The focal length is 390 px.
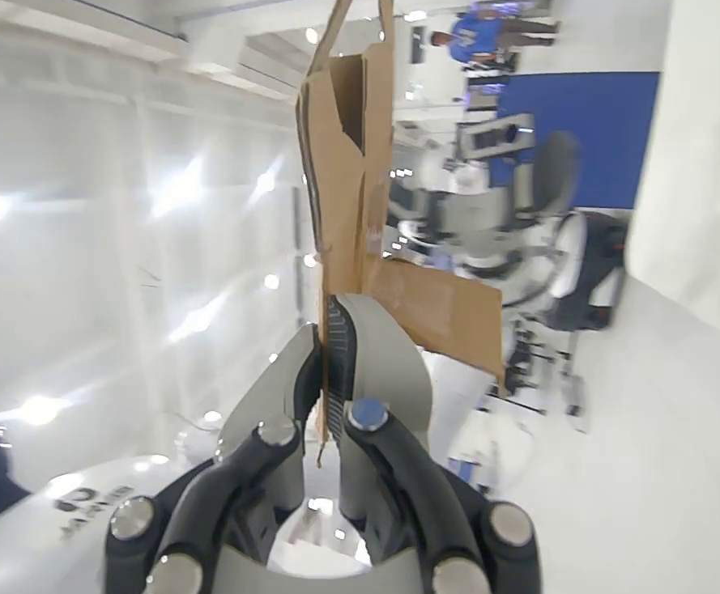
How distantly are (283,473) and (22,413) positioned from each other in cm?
438.7

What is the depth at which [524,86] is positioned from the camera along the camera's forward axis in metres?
1.255

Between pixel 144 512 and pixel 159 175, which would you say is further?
pixel 159 175

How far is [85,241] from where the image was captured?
3.560 meters

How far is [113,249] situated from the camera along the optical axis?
12.641ft

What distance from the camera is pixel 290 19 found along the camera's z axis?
422.5cm

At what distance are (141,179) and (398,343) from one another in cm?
491.6

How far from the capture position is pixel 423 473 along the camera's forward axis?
0.242 ft

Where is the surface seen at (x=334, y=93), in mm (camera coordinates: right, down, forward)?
(-7, -62, 120)

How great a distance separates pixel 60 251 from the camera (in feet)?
10.943

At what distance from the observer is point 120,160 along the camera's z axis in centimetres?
388.5

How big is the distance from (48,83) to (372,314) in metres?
4.636

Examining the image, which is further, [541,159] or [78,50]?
[78,50]

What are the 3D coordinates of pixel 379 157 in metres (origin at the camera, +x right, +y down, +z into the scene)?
(0.007, -0.047, 0.132)

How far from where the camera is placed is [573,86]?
120.8cm

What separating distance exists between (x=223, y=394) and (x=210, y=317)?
1202 millimetres

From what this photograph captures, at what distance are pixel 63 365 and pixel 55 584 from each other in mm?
4164

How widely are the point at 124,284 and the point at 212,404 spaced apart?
7.198 ft

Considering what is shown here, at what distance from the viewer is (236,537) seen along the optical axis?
2.63 inches

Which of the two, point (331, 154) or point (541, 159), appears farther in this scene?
point (541, 159)

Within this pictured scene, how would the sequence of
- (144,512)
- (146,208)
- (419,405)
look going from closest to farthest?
(144,512), (419,405), (146,208)

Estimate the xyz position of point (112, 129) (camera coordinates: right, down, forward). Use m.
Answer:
(-2.577, -1.804, 3.777)

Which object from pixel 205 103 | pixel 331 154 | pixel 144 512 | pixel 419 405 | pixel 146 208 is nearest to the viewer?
pixel 144 512
